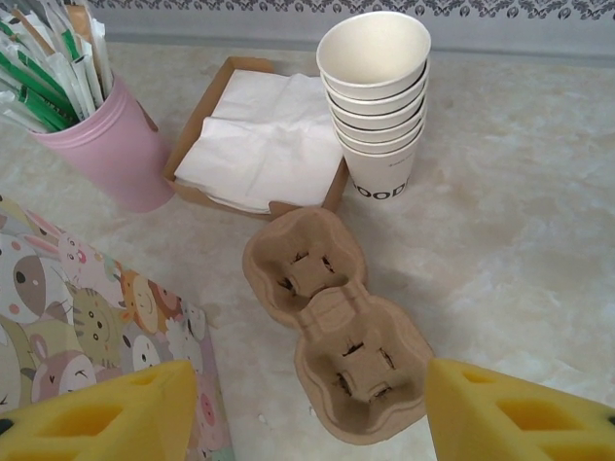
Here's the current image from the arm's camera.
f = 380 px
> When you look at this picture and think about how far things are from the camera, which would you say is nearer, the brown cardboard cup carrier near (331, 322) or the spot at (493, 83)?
the brown cardboard cup carrier near (331, 322)
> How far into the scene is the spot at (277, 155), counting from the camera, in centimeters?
45.0 cm
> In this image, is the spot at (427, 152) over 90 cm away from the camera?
no
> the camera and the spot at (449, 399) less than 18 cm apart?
yes
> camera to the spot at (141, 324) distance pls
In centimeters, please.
28.7 cm
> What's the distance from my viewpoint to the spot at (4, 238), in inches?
7.6 in
